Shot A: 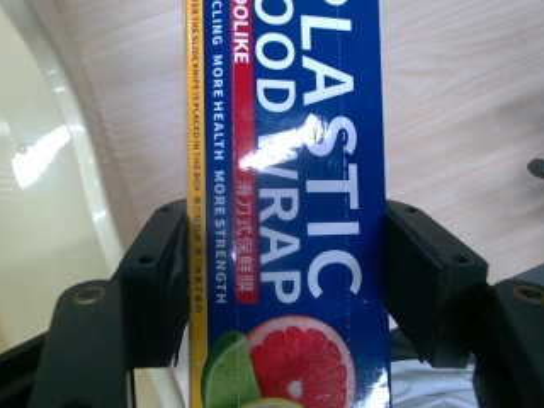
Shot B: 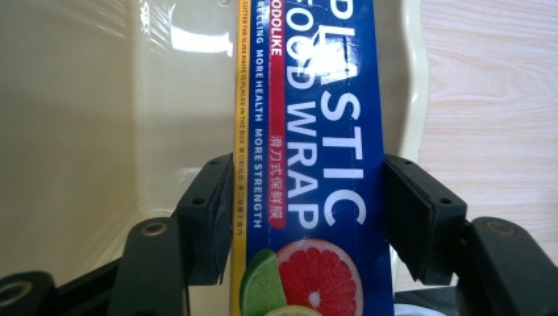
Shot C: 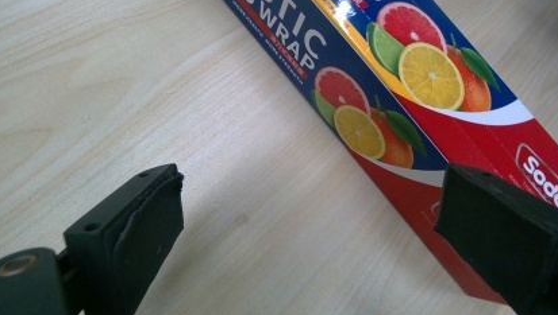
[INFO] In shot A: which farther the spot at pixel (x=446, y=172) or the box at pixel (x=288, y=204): the spot at pixel (x=446, y=172)
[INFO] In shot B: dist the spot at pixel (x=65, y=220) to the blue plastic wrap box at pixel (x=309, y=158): 133 mm
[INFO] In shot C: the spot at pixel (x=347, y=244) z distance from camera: 149 mm
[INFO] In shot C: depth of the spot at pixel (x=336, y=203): 152 mm
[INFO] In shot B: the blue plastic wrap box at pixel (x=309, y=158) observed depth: 92 mm
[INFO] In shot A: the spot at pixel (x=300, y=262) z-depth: 91 mm
